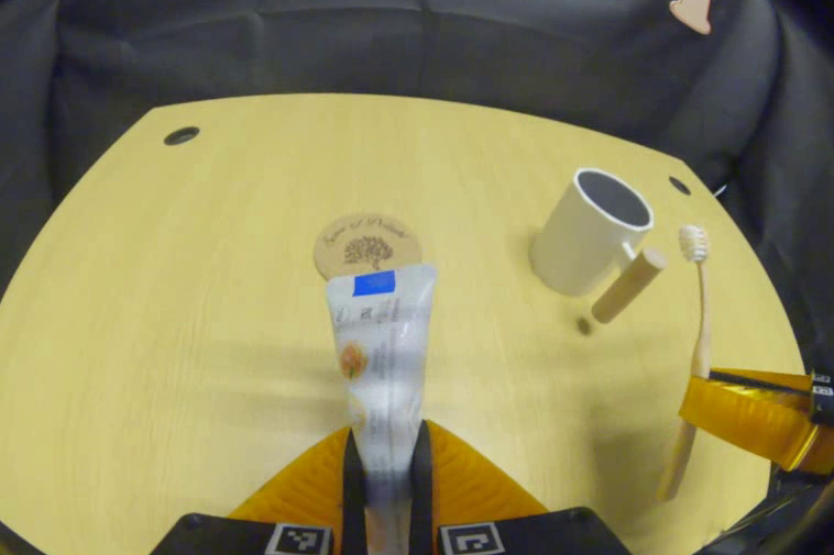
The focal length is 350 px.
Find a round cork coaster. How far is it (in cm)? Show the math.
Location: (365, 243)
Opposite edges: (314, 252), (414, 233)
Size in pixels = √((414 - 314)² + (252 - 233)²) = 102 px
Real size ≈ 9.8 cm
Distance from the camera = focal length · real size / size in pixels = 350 · 9.8 / 102 = 33.6 cm
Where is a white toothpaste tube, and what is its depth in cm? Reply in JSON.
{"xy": [380, 301], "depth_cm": 11.7}
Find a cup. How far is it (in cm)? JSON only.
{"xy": [585, 246], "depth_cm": 26.9}
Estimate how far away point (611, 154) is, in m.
0.53
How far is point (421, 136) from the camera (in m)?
0.47
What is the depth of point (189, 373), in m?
0.23
